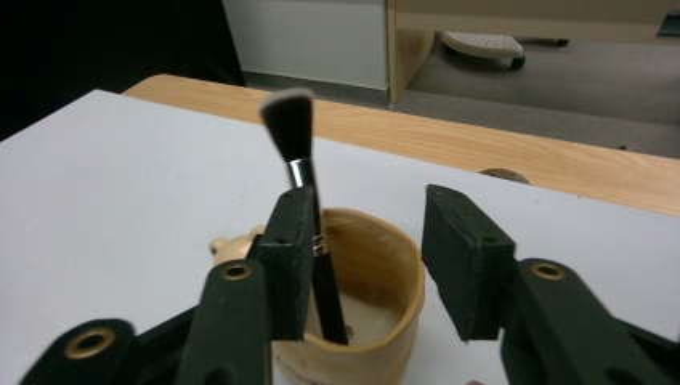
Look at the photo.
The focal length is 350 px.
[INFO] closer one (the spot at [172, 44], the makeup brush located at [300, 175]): The makeup brush located at [300, 175].
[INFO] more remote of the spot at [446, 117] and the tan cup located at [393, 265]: The spot at [446, 117].
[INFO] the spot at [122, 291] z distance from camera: 9.7 in.
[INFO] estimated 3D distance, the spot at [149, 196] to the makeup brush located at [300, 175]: 8.9 in.
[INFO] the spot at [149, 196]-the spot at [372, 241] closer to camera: The spot at [372, 241].
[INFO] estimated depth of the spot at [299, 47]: 59.3 in.
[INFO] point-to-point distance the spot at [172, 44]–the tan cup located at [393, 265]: 57.3 in.
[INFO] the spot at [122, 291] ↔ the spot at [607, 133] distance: 60.5 in.
